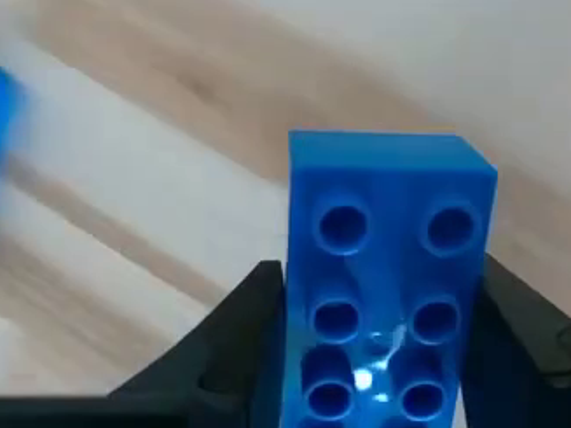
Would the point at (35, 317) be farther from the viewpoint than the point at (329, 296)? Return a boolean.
True
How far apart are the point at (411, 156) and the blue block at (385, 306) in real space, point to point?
~25 millimeters
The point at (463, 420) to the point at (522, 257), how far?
Just about 82 millimeters.
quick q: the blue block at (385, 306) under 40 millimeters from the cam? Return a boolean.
False
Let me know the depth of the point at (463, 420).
Approximately 79 millimeters.
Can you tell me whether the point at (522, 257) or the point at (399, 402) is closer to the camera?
The point at (399, 402) is closer.
